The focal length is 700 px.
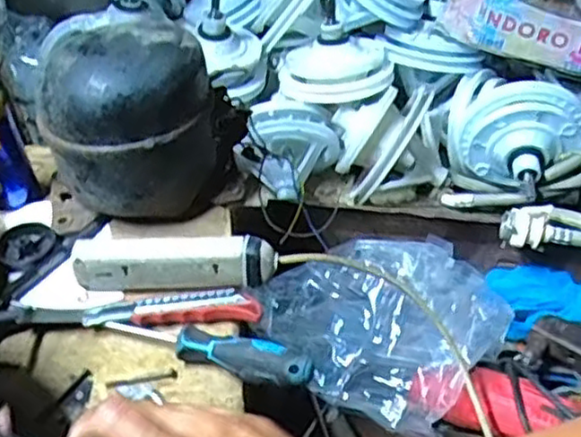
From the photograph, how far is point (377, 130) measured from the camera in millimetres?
878

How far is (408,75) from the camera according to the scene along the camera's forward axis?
0.908 metres

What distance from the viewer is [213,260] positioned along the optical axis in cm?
60.7

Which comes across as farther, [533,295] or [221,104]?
[533,295]

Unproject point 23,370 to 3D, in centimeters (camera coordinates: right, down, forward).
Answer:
(-22.4, 12.7, 58.5)

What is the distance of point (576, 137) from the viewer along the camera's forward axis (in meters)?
0.802

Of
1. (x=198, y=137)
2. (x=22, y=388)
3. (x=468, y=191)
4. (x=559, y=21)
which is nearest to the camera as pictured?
(x=22, y=388)

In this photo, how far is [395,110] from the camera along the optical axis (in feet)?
2.893

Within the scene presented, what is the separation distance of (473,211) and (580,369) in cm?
21.7

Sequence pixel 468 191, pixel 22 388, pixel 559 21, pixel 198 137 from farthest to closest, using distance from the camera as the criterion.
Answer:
pixel 468 191, pixel 559 21, pixel 198 137, pixel 22 388

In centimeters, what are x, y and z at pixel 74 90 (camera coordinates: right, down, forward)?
(-18.3, -10.9, 58.9)

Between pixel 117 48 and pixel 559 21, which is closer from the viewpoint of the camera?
pixel 117 48

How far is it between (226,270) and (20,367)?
19.0 centimetres

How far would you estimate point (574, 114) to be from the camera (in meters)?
0.798

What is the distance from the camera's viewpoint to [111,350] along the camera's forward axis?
58.9 cm

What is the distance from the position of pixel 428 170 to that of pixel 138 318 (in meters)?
0.434

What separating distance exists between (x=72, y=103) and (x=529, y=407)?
0.509m

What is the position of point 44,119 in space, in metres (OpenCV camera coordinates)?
(-0.216, -0.086, 0.608)

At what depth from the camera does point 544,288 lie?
2.672 ft

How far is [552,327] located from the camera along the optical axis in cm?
75.7

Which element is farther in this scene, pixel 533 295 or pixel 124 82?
pixel 533 295

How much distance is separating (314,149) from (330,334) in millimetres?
274

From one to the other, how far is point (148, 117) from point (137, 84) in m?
0.031
